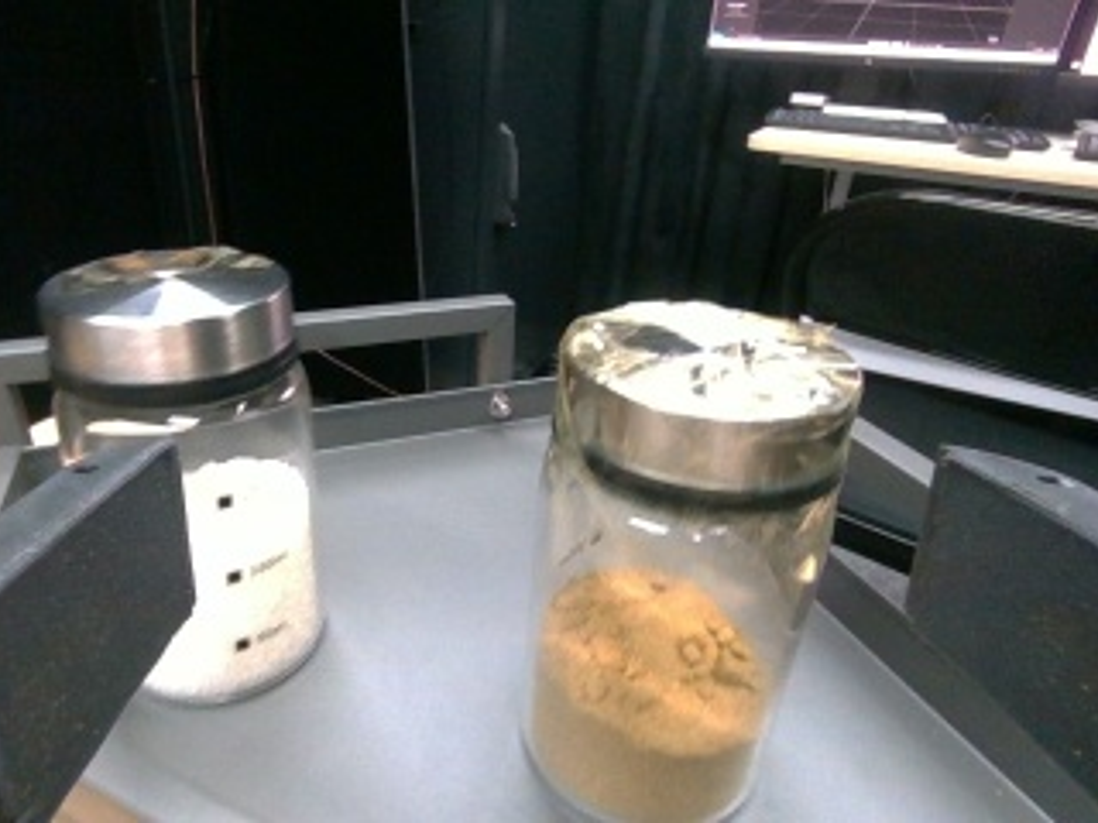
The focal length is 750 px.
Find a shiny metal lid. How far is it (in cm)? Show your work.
Location: (159, 317)
Edges: (47, 328), (290, 306)
Span in the image = sqrt((290 - 47)^2 + (328 - 306)^2) = 244 px
Actual span: about 4.7 cm
Depth = focal length * actual span / span in the image = 750 * 4.7 / 244 = 14.4 cm
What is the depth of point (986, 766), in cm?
17.6
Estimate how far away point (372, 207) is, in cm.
123.6
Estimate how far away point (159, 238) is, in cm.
129.7
